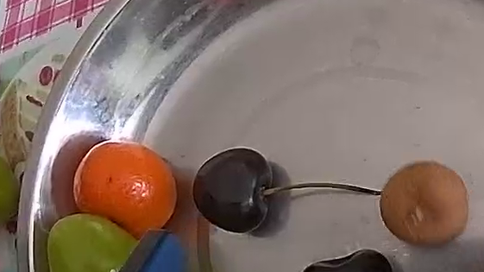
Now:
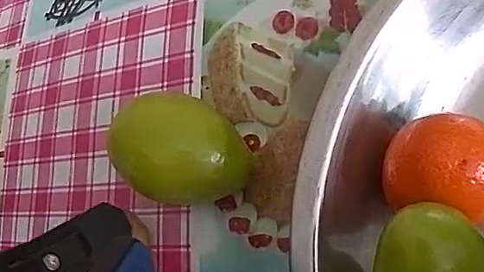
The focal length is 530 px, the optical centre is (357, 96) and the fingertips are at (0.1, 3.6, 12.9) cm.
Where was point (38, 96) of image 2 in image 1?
out of view
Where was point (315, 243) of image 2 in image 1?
[30, 255]
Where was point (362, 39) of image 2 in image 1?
[59, 88]
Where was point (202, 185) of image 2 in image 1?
out of view
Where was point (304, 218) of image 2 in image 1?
[24, 234]
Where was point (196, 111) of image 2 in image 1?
out of view
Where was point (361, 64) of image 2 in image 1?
[59, 108]
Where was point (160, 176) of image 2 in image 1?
out of view
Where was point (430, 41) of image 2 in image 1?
[125, 79]
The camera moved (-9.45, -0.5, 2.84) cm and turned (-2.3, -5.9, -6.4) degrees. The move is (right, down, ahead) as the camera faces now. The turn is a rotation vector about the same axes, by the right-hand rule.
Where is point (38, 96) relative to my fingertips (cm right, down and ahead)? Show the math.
Same point in image 1: out of view, so can't triangulate
Estimated depth ~ 24.1 cm
Right of the camera ~ -16.6 cm
Down from the camera ~ 0.0 cm
Offset = (right, down, depth) - fingertips = (-16.6, 0.0, 24.1) - (0.1, 3.6, 12.9) = (-16.7, -3.6, 11.2) cm
Between the fingers? no
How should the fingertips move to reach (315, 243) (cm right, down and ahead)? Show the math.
Same point in image 1: (30, 255)
Lens distortion: too large to triangulate
Estimated depth ~ 14.5 cm
Right of the camera = (x - centre x) * depth / focal length = (315 - 357) * 14.5 / 530 = -1.1 cm
Down from the camera = (y - centre y) * depth / focal length = (243 - 96) * 14.5 / 530 = 4.0 cm
Offset = (right, down, depth) - fingertips = (-1.1, 4.0, 14.5) - (0.1, 3.6, 12.9) = (-1.2, 0.4, 1.6) cm
Between the fingers? maybe
